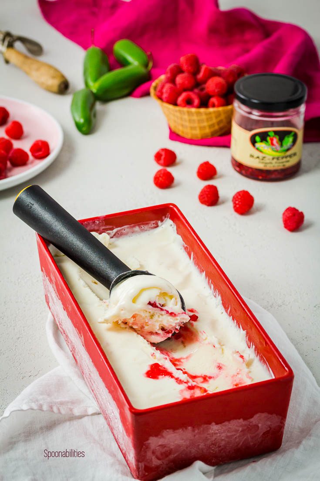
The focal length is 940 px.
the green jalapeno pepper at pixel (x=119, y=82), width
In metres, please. 0.030 metres.
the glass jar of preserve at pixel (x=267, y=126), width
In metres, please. 0.064 metres.
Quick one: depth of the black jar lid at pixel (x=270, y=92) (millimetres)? 850 millimetres.
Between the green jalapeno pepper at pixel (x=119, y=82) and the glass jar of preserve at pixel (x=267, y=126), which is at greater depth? The green jalapeno pepper.
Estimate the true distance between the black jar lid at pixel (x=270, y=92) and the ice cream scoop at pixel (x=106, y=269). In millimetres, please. 280 millimetres.
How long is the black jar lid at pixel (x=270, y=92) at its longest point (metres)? 0.065 metres.
